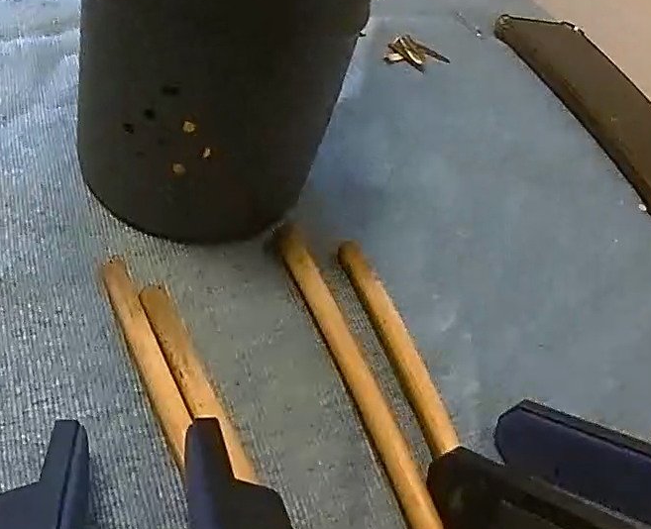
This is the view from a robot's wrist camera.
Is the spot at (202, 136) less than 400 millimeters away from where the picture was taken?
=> yes
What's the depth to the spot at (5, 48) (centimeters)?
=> 20.9 centimeters
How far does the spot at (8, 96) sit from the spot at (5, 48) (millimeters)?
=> 36 millimeters
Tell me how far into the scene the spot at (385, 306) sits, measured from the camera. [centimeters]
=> 17.3 centimeters
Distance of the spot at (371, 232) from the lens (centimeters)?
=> 19.6 centimeters
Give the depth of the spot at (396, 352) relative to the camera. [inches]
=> 6.5 inches
